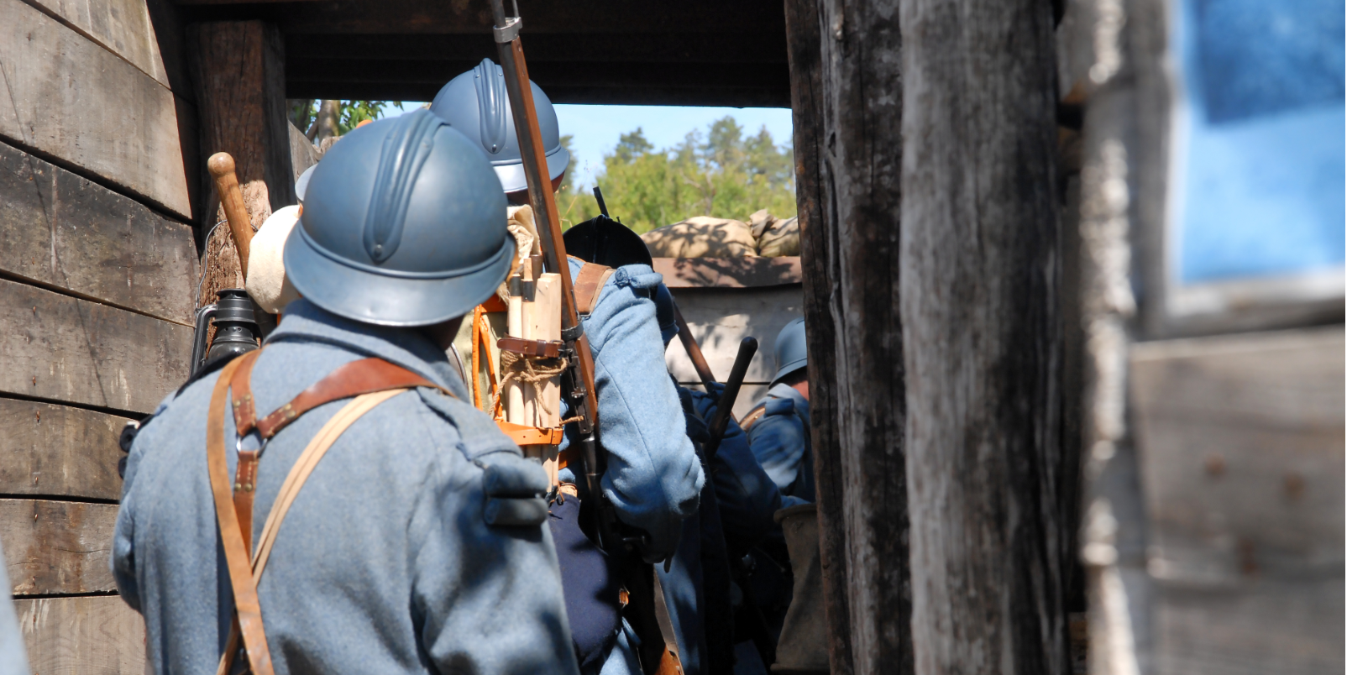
How wide does the dark metal helmet @ [400, 227] measure? Measure in metres.
0.25 metres

Range to the sandbag @ [702, 238]? Measure in metres.
4.55 metres

the depth at the rolled white blanket @ [271, 262]? Measure in metres.
1.81 metres

Next, the distance between the rolled white blanket @ [271, 262] and the wooden beam @ [552, 46]. Measure in metres.
1.24 metres

